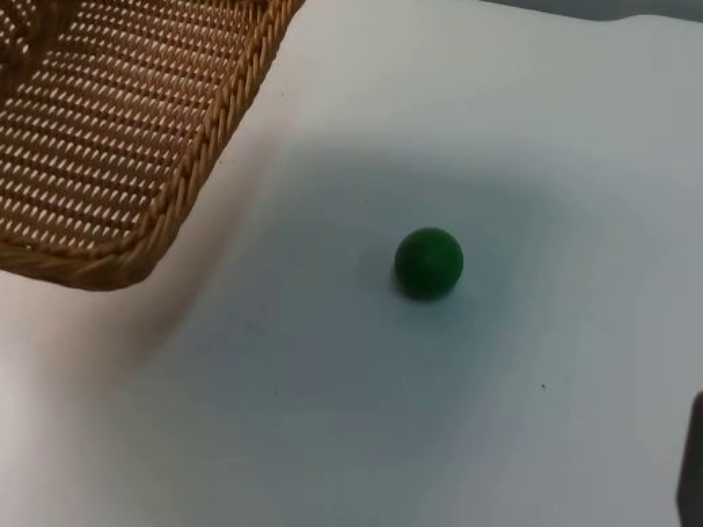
The ball at [430, 263] width? Use a full sentence.
The span of the ball at [430, 263] from edge to edge is 1.8 inches.
Now find how far the ball at [430, 263] is from the basket at [129, 80]. Use a full sentence.
Measured point to point, the basket at [129, 80] and the ball at [430, 263] are 9.4 inches apart.
